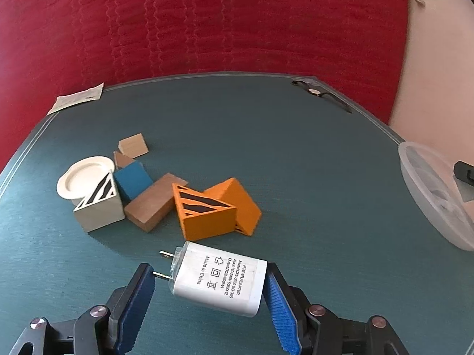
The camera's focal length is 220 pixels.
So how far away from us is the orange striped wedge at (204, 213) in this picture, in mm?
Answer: 159 millimetres
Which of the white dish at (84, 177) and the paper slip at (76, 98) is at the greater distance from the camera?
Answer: the paper slip
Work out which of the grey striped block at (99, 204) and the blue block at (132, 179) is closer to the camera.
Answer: the grey striped block
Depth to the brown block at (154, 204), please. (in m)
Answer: 0.186 metres
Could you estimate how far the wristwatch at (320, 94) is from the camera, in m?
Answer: 0.431 metres
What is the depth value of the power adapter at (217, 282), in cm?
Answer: 10.1 centimetres
